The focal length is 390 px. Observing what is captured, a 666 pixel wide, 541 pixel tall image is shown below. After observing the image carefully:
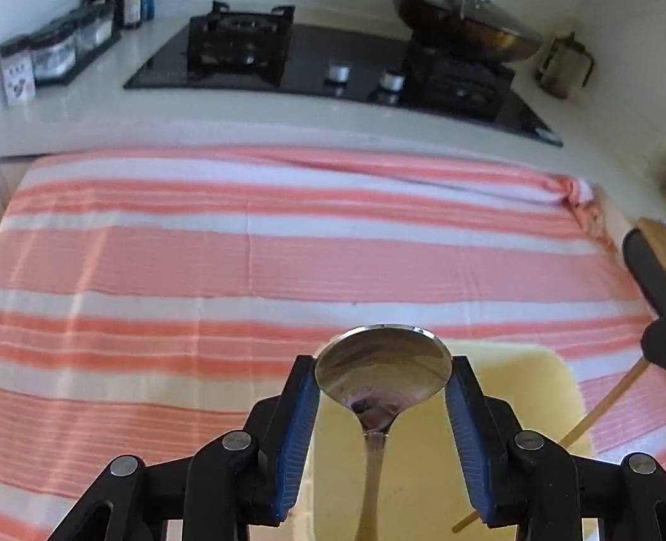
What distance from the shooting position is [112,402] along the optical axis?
0.261 meters

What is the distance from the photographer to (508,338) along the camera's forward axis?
0.363 meters

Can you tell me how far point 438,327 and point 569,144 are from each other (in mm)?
535

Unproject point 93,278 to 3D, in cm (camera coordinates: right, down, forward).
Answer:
(-23.7, 0.8, 33.0)

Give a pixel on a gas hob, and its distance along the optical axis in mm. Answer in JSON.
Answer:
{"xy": [333, 66], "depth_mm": 538}

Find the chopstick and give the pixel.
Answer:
(618, 391)

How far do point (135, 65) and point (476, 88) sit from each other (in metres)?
0.632

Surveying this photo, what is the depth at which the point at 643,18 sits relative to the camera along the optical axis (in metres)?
0.548

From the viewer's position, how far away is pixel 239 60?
0.582m

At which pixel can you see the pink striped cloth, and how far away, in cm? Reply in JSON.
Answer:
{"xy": [258, 261], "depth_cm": 37.8}

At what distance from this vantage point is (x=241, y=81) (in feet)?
1.718

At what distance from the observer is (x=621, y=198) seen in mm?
527

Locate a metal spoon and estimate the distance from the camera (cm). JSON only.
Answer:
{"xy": [383, 374], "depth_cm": 11.9}

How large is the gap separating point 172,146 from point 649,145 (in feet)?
2.995

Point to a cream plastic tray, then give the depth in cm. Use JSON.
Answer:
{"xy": [528, 393], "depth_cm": 21.7}

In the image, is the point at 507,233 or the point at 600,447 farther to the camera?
the point at 507,233

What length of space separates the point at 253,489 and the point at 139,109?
1.696ft

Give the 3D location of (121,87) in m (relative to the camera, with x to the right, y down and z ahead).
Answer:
(-0.330, -0.273, 0.480)

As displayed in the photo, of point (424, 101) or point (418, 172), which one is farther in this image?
point (424, 101)

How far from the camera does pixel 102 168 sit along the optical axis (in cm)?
41.4

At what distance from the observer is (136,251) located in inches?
14.13

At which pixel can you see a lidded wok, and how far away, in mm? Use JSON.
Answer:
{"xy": [465, 22], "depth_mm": 510}

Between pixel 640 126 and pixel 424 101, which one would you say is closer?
pixel 424 101
